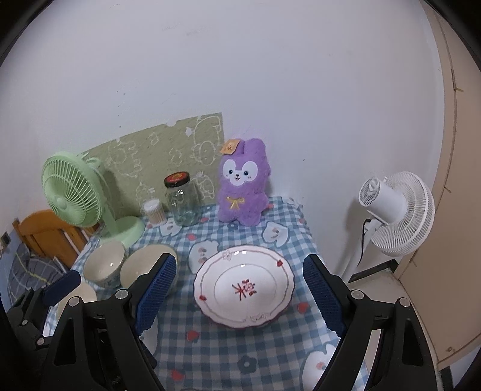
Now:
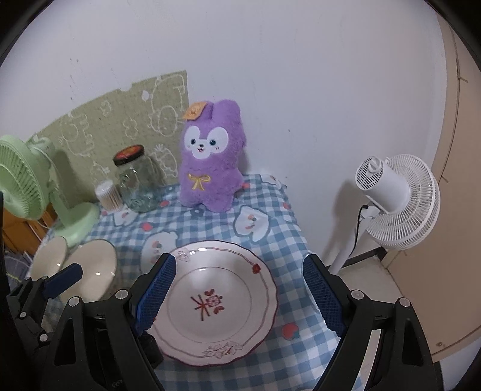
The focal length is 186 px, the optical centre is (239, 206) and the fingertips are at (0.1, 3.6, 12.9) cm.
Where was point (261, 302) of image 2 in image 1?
[283, 286]
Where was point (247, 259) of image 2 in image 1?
[273, 257]
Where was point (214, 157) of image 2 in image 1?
[247, 184]
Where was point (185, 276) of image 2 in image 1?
[226, 271]
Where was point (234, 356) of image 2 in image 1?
[264, 320]
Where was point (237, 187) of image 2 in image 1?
[264, 207]
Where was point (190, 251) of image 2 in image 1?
[231, 253]
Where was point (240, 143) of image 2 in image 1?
[266, 173]
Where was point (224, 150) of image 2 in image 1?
[254, 179]
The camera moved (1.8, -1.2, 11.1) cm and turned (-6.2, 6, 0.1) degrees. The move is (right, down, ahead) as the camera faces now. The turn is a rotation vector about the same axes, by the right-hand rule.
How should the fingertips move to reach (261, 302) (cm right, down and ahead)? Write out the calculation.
In image 1: (283, 286)
Lens distortion: significant, but it mostly cancels in the depth
Corrected for the turn = (283, 286) rotated by (6.2, -6, -0.1) degrees = (262, 262)
Disparity in y = 262 − 302 = -40 px
Pixels from centre = 262 − 206 = 56 px
Depth = (focal length × move down − pixels from centre × move ahead) ÷ disparity = (186 × (-1.2) − 56 × 11.1) ÷ (-40) = (-223.2 − 621.6) ÷ (-40) = -844.8 ÷ (-40) = 21.1 cm
Right of the camera ≈ 2.8 cm
Down from the camera ≈ 12.1 cm
Offset = (right, down, depth) − fingertips = (2.8, 12.1, 21.1) − (0.1, 3.6, 12.9) = (2.7, 8.5, 8.2) cm
Between the fingers? no
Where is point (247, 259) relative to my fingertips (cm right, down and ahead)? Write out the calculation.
In image 1: (273, 257)
Lens distortion: too large to triangulate
Estimated depth ≈ 24.7 cm
Right of the camera ≈ 1.2 cm
Down from the camera ≈ 7.2 cm
Offset = (right, down, depth) − fingertips = (1.2, 7.2, 24.7) − (0.1, 3.6, 12.9) = (1.1, 3.6, 11.8) cm
Between the fingers? no
